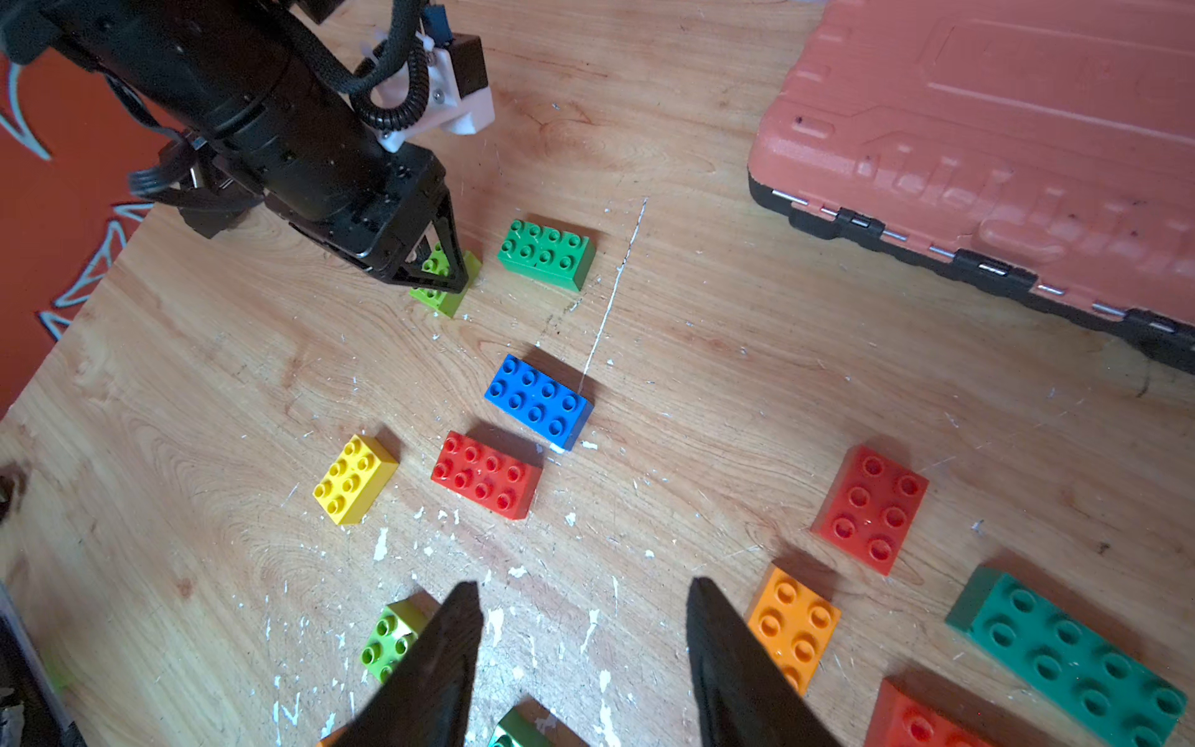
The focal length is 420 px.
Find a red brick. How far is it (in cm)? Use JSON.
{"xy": [483, 476], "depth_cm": 26.0}
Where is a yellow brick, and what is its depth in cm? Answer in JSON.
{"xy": [355, 479], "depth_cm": 28.5}
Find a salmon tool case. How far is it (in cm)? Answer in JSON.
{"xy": [1004, 129], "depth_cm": 19.8}
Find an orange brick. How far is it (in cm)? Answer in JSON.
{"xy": [791, 622], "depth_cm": 19.8}
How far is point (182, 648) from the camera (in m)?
0.307
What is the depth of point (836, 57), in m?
0.234
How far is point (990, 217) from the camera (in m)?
0.193
